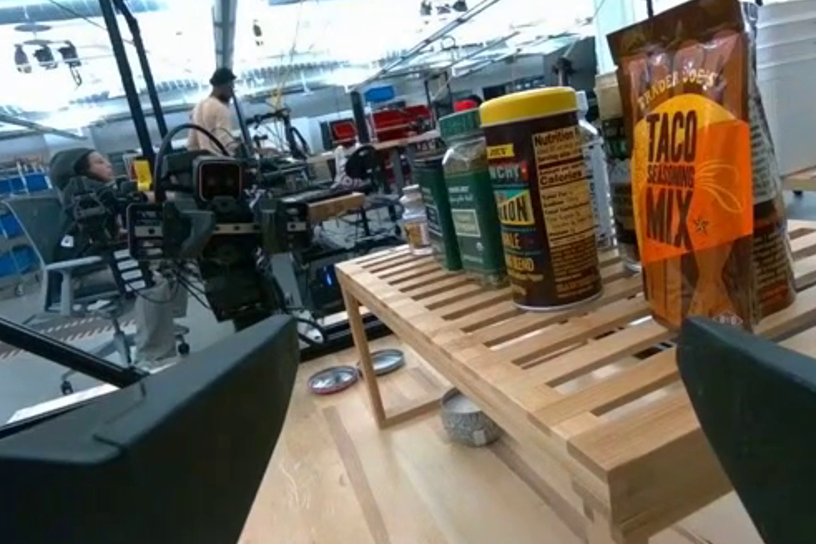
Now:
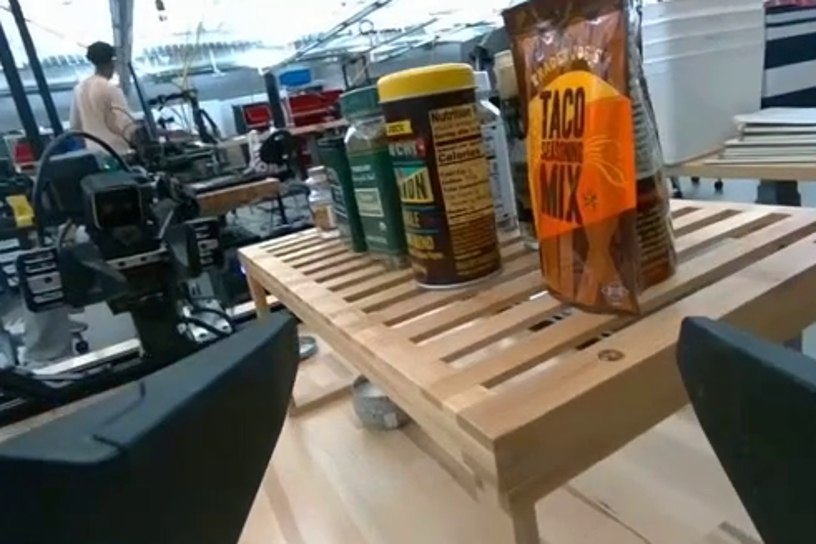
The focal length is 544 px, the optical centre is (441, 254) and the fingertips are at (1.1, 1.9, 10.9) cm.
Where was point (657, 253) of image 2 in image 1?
[775, 280]
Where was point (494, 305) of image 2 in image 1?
[596, 329]
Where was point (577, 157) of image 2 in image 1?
[687, 181]
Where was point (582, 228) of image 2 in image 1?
[692, 253]
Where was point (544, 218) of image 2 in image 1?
[649, 242]
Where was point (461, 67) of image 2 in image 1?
[563, 90]
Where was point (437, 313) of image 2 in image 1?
[537, 335]
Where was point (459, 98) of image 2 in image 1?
[562, 122]
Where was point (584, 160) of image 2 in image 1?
[695, 185]
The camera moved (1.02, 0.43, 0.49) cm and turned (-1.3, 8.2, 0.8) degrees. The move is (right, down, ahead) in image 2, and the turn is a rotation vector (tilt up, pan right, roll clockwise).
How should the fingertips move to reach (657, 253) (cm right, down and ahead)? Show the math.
Match in image 1: (775, 280)
Lens distortion: small
Without the rotation = (775, 280) rotated by (1.3, -8.2, -0.8) degrees = (676, 262)
Disparity in x = 676 - 657 = 19 px
Pixels from centre = 676 - 441 = 235 px
Depth = (focal length * move right - pixels from centre * move ahead) / disparity = (544 * 1.02 - 235 * 0.49) / 19 = (554.88 - 115.15) / 19 = 439.73 / 19 = 23.1 cm
Right of the camera = (x - centre x) * depth / focal length = (657 - 441) * 23.1 / 544 = 9.2 cm
Down from the camera = (y - centre y) * depth / focal length = (253 - 254) * 23.1 / 544 = 0.0 cm
Offset = (right, down, depth) - fingertips = (9.2, 0.0, 23.1) - (1.1, 1.9, 10.9) = (8.1, -1.9, 12.2) cm
Between the fingers? no
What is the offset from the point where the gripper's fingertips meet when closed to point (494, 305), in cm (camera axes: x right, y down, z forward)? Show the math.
Match in image 1: (596, 329)
Lens distortion: small
Without the rotation = (596, 329) rotated by (1.3, -8.2, -0.8) degrees = (515, 313)
Disparity in x = 515 - 494 = 21 px
Pixels from centre = 515 - 441 = 74 px
Depth = (focal length * move right - pixels from centre * move ahead) / disparity = (544 * 1.02 - 74 * 0.49) / 21 = (554.88 - 36.26) / 21 = 518.62 / 21 = 24.7 cm
Right of the camera = (x - centre x) * depth / focal length = (494 - 441) * 24.7 / 544 = 2.4 cm
Down from the camera = (y - centre y) * depth / focal length = (305 - 254) * 24.7 / 544 = 2.3 cm
Offset = (right, down, depth) - fingertips = (2.4, 2.3, 24.7) - (1.1, 1.9, 10.9) = (1.3, 0.4, 13.8) cm
Between the fingers? no
